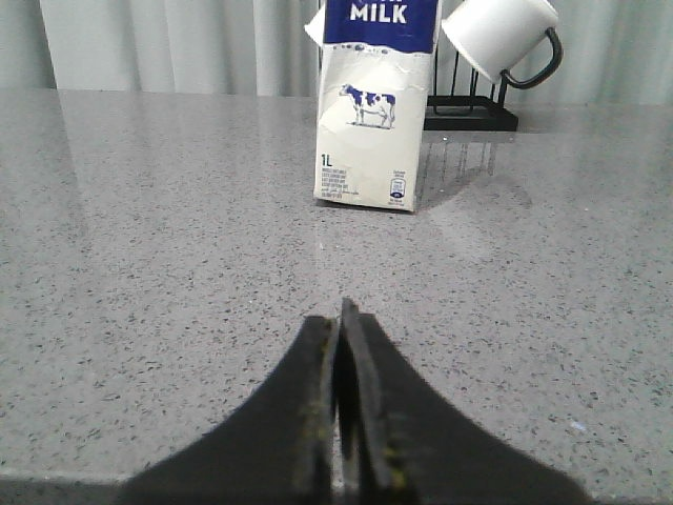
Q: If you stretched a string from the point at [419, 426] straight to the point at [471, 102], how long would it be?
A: The 3D distance between the point at [419, 426] and the point at [471, 102] comes to 65.9 cm.
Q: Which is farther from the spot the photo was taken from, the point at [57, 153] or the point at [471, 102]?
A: Of the two, the point at [57, 153] and the point at [471, 102], the farther is the point at [471, 102].
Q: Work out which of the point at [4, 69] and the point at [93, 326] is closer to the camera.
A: In the comparison between the point at [4, 69] and the point at [93, 326], the closer to the camera is the point at [93, 326].
